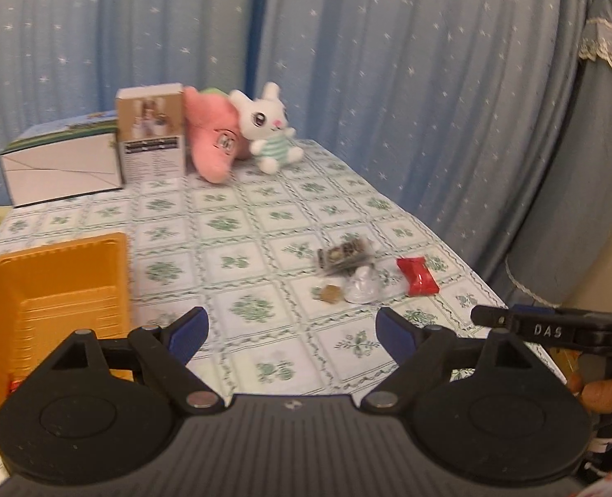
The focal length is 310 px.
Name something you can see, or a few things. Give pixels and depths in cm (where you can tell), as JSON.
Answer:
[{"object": "dark clear packet", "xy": [344, 255]}, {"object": "red packet", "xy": [417, 276], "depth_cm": 41.7}, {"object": "white bunny plush", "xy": [269, 126], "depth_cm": 58.8}, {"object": "pink plush", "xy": [214, 141], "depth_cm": 58.1}, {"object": "brown carton", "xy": [152, 135], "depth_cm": 51.6}, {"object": "orange tray", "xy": [54, 289], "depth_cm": 30.8}]

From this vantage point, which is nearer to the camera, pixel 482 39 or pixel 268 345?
pixel 268 345

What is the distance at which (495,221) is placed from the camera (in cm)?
113.6

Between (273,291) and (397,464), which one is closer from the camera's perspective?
(397,464)

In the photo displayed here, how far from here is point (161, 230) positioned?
17.77 inches

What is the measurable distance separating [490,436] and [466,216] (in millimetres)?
1314

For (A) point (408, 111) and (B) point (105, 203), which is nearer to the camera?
(B) point (105, 203)

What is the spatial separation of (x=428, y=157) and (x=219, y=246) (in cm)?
89.4

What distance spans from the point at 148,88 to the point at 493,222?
51.21 inches

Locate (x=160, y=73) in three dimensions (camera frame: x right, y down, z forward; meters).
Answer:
(-0.405, -0.488, 0.688)

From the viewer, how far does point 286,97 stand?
30.05 inches

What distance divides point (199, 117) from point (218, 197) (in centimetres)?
17.9

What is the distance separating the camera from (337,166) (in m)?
0.72

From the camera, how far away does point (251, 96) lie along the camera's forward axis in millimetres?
760

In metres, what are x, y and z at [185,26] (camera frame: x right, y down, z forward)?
(-0.312, -0.586, 0.611)

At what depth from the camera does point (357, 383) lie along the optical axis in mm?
305

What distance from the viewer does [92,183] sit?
19.35 inches

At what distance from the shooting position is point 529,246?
1056mm
